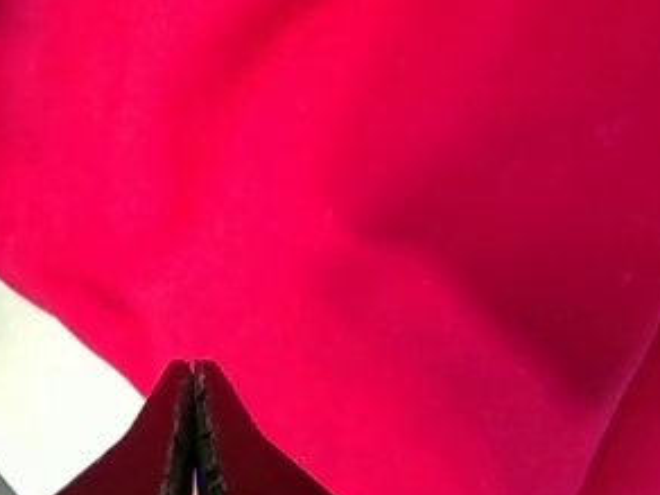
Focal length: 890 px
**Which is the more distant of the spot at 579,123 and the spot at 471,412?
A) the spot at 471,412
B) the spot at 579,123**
A)

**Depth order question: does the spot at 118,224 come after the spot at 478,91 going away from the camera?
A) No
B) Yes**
B)

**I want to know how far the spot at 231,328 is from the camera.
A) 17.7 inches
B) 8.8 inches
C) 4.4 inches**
B)

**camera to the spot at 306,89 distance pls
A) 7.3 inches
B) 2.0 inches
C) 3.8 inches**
A)

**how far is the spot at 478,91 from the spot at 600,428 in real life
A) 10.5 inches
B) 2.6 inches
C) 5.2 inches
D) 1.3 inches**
B)

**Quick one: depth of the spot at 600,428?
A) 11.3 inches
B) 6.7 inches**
B)

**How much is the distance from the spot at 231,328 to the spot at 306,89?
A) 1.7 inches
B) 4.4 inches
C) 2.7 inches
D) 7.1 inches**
C)

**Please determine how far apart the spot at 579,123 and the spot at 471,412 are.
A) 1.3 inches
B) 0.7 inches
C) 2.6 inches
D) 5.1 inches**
C)

